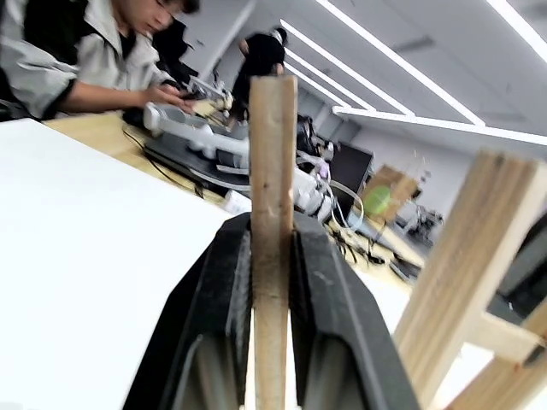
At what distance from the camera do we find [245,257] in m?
0.071

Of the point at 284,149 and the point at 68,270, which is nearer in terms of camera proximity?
the point at 284,149

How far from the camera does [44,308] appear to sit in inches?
6.67

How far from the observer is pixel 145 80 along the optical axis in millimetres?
896

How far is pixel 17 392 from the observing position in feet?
0.420

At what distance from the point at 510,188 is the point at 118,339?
0.830ft

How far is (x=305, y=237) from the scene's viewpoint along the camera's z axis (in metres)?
0.075

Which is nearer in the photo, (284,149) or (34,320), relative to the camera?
(284,149)

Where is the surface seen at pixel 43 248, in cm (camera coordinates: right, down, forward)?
(-18.3, 2.9, 20.6)

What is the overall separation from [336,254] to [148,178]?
395mm

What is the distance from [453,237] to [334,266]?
0.129 m

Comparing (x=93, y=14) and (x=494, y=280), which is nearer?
(x=494, y=280)

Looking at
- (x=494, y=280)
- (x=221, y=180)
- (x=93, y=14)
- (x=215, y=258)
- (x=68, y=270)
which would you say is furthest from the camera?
(x=93, y=14)

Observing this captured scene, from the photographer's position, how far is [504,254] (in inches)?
5.45

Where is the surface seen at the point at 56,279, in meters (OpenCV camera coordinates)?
(-0.158, 0.050, 0.190)

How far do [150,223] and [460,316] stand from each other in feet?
0.987

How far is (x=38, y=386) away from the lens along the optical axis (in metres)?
0.135

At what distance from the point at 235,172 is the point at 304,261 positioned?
1.718ft

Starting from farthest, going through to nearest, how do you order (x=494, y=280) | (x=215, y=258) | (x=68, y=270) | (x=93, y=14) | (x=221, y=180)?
1. (x=93, y=14)
2. (x=221, y=180)
3. (x=68, y=270)
4. (x=494, y=280)
5. (x=215, y=258)

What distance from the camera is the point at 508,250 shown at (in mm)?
138

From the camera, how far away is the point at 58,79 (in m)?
0.609

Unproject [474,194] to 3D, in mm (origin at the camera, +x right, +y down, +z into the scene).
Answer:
(114, -10, 146)

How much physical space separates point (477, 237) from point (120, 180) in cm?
38.5
